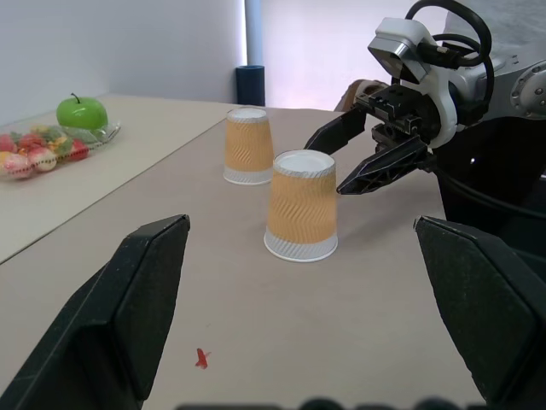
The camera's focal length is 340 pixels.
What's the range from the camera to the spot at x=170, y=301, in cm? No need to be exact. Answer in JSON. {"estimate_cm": 8}
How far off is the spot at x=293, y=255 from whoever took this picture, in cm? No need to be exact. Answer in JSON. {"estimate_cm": 30}
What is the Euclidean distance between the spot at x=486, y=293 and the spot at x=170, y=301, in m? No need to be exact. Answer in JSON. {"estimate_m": 0.07}
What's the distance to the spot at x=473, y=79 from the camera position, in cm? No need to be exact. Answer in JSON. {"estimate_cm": 29}
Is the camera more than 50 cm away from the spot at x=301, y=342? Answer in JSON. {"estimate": false}
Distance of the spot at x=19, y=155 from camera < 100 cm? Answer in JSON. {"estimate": true}
